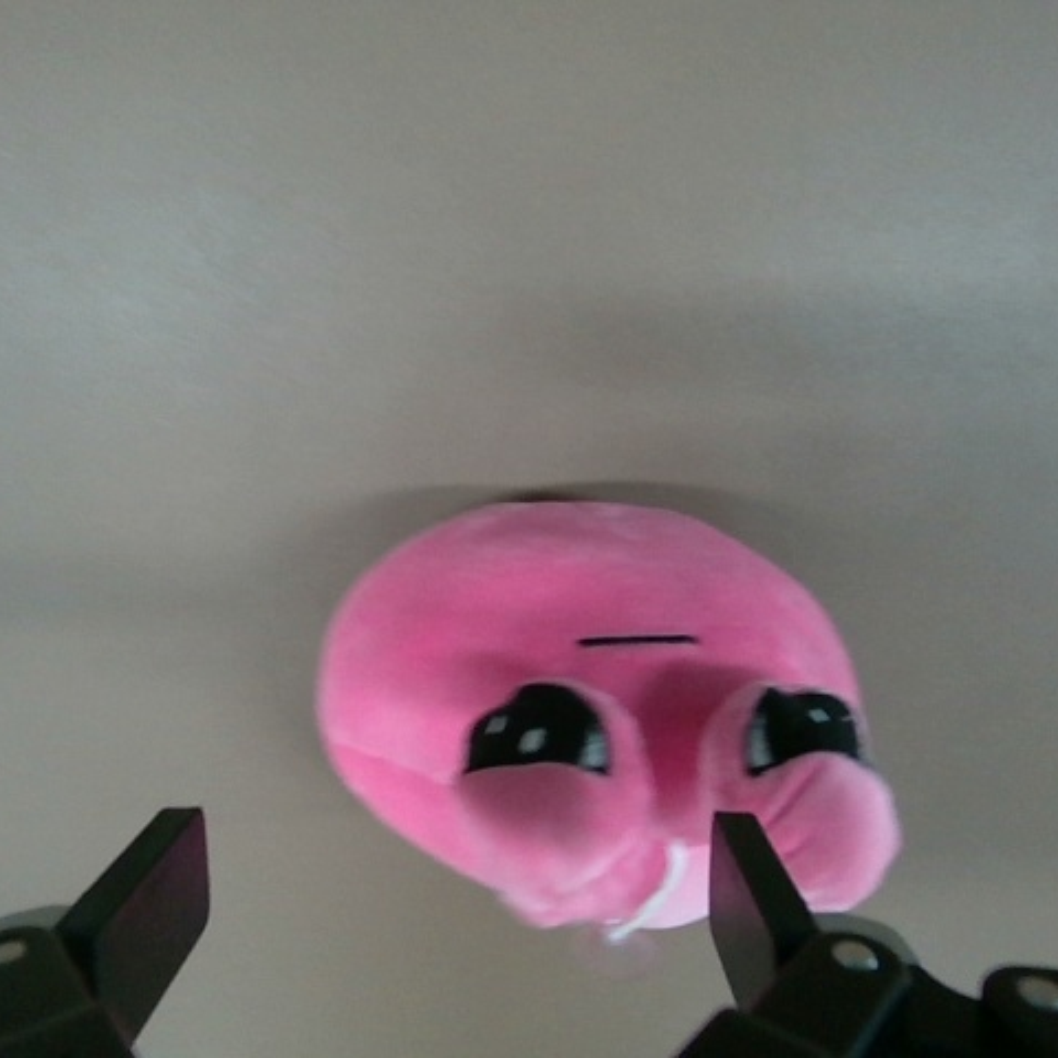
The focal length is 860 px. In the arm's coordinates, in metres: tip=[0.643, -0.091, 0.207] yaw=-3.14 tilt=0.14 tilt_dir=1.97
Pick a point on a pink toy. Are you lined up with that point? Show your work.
Pink toy: pixel (556, 682)
Where the gripper would land: (459, 750)
Gap right in the image: about 0.026 m
Gap up in the image: about 0.011 m
Image right, in the arm's axes = (cos(yaw), sin(yaw)) = (cos(-3.14), sin(-3.14)) = (-1.000, -0.002)
Image up, in the arm's axes = (-sin(yaw), cos(yaw)) = (0.002, -1.000)
Move = gap right * image right + gap up * image up = 0.026 * (-1.000, -0.002) + 0.011 * (0.002, -1.000) = (-0.026, -0.011) m
New position = tip + move = (0.643, -0.091) + (-0.026, -0.011) = (0.617, -0.102) m
Length of the move = sqrt((-0.026)^2 + (-0.011)^2) = 0.028 m
Lined up (within 0.02 m)? 0.028 >= 0.02, so no
